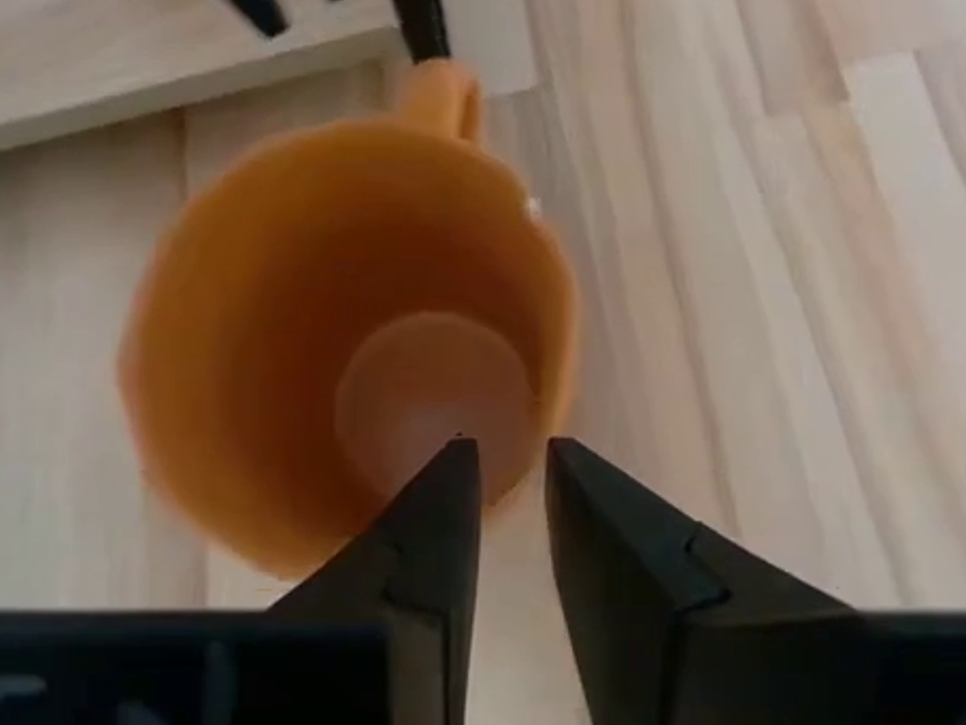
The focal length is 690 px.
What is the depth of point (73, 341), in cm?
24.6
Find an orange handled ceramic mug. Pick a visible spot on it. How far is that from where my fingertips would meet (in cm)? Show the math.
Where the fingertips would meet: at (522, 464), depth ~ 10.9 cm
Orange handled ceramic mug: at (350, 332), depth ~ 21.2 cm
Ahead = object depth - fingertip depth = 21.2 - 10.9 = 10.3 cm
Right of the fingertips ~ -4.3 cm
Down from the fingertips ~ -2.3 cm
Total distance = sqrt(ahead**2 + right**2 + down**2) = sqrt(10.3**2 + (-4.3)**2 + (-2.3)**2) = 11.4 cm
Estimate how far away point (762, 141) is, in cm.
22.4
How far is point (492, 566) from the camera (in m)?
0.20
